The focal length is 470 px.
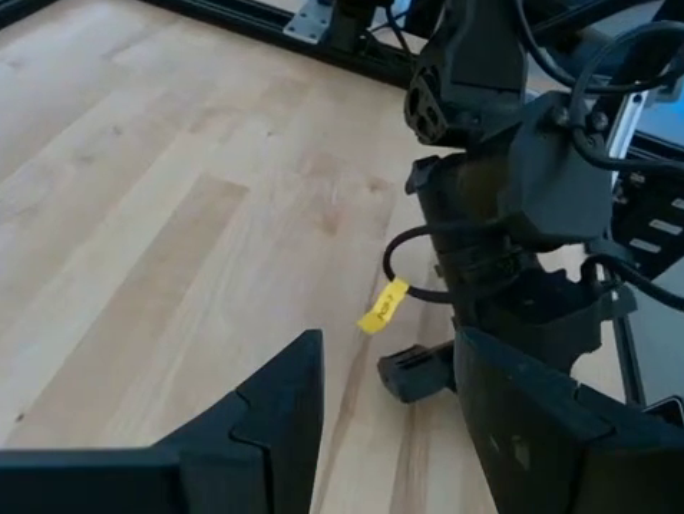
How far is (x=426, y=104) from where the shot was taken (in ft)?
0.970

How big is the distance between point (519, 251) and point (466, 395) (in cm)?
20.4

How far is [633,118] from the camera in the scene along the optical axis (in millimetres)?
561

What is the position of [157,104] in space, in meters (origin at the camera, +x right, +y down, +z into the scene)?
(-0.200, -0.165, 0.502)

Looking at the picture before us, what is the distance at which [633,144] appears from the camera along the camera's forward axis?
634 millimetres

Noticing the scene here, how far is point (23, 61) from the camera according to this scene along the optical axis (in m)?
0.500

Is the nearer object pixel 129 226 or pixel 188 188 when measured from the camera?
pixel 129 226

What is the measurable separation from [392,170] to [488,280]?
257 mm

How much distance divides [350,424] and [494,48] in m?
0.261

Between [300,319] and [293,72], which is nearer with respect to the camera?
[300,319]

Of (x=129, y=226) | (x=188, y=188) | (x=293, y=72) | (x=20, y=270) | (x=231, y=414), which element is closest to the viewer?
(x=231, y=414)

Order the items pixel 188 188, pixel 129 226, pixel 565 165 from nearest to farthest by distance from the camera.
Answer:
1. pixel 565 165
2. pixel 129 226
3. pixel 188 188

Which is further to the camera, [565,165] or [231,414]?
[565,165]

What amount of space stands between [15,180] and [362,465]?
0.368 m

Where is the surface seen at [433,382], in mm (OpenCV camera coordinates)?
(59, 80, 295)

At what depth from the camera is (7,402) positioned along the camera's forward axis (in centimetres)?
28.3

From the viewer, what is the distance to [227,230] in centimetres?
40.9

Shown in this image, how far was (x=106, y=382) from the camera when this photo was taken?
0.996ft

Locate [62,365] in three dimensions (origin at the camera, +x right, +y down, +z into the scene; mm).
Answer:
(-185, 72, 304)

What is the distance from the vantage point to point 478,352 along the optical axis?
0.091 metres

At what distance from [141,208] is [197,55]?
27.4 centimetres

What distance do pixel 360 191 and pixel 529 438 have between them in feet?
1.374

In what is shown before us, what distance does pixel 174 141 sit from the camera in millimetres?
470
